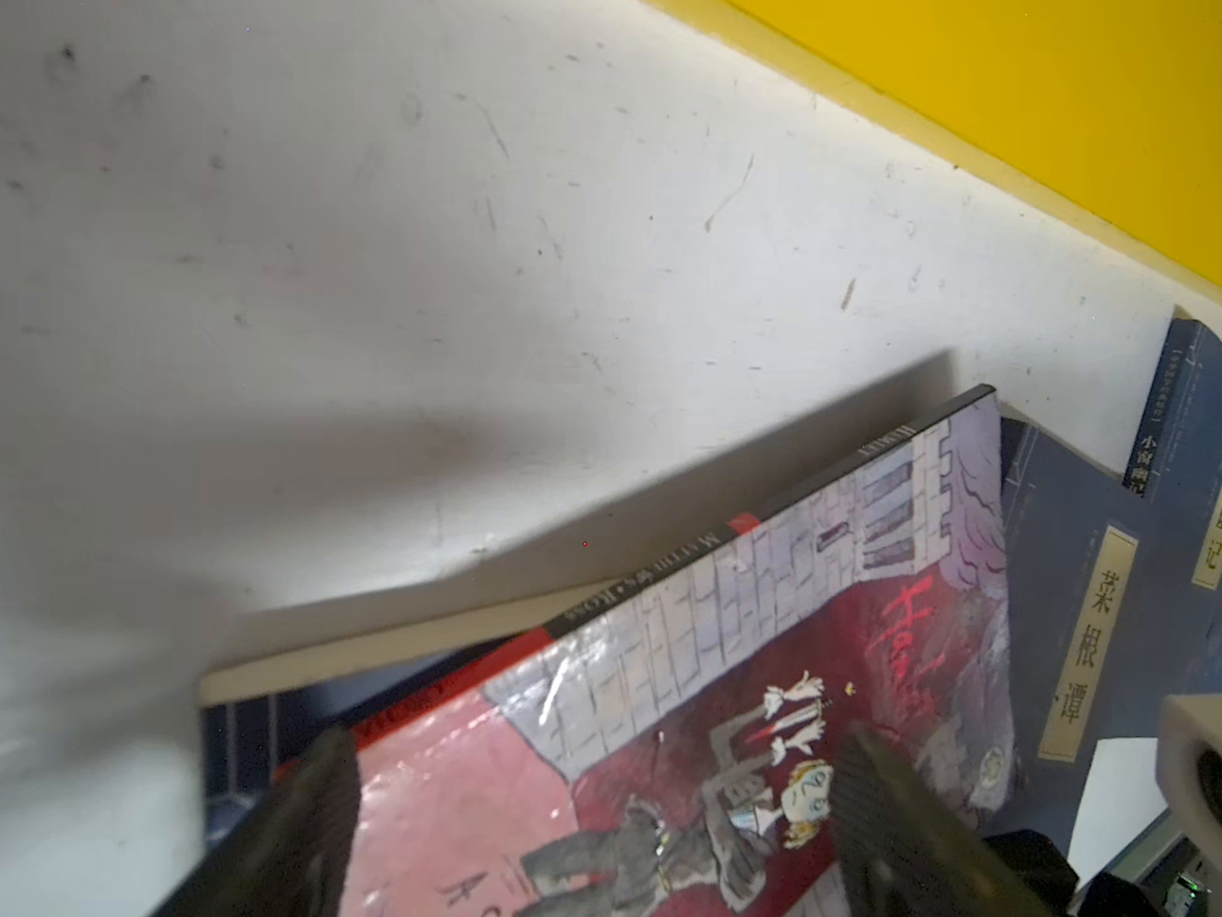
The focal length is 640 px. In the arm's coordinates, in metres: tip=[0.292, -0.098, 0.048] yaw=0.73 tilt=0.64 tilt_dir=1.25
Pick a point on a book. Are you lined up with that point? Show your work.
Book: at (592, 823)
Going straight down, the gripper lands at: (517, 683)
Offset right in the picture ~ 0.016 m
Offset up in the picture ~ -0.033 m
Picture right, in the arm's axes = (cos(yaw), sin(yaw)) = (cos(0.73), sin(0.73)) = (0.745, 0.667)
Picture up, in the arm's axes = (-sin(yaw), cos(yaw)) = (-0.667, 0.745)
Move = offset right * picture right + offset up * picture up = 0.016 * (0.745, 0.667) + (-0.033) * (-0.667, 0.745) = (0.034, -0.014) m
New position = tip + move = (0.292, -0.098) + (0.034, -0.014) = (0.326, -0.112) m
Length of the move = sqrt(0.034**2 + (-0.014)**2) = 0.037 m
Lined up (within 0.02 m)? 0.037 >= 0.02, so no
